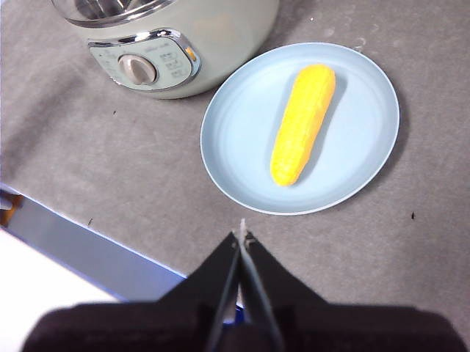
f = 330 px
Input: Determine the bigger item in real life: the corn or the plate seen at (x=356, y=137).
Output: the plate
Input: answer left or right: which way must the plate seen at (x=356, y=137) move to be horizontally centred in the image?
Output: left
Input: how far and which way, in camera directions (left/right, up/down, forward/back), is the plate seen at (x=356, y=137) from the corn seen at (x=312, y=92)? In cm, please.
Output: right: 4.5cm, down: 4.4cm, forward: 0.5cm
